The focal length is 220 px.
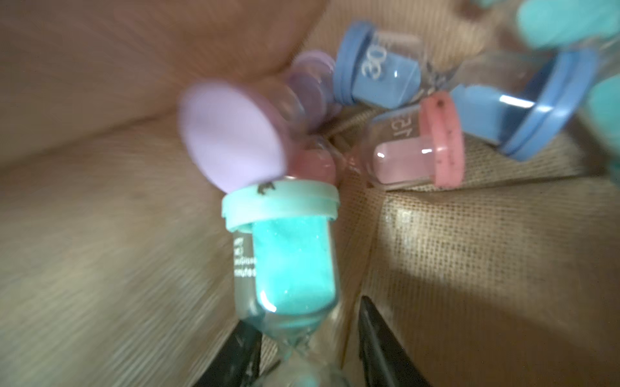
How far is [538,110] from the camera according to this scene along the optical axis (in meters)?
0.075

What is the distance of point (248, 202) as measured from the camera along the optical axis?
0.077m

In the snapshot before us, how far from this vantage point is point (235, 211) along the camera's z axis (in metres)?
0.079

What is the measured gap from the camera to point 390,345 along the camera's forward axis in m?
0.068

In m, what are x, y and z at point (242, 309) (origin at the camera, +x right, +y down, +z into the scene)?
(-0.023, 0.041, 0.078)

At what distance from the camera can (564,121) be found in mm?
74

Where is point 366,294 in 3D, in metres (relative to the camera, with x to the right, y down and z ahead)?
(0.034, 0.056, 0.121)

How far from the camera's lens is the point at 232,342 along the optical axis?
7.1cm

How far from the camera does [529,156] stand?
8.5 cm

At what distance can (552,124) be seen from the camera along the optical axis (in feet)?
0.244

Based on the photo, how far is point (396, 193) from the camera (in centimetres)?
12.9

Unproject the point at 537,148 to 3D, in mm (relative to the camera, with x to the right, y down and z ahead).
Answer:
(86, -14, 81)
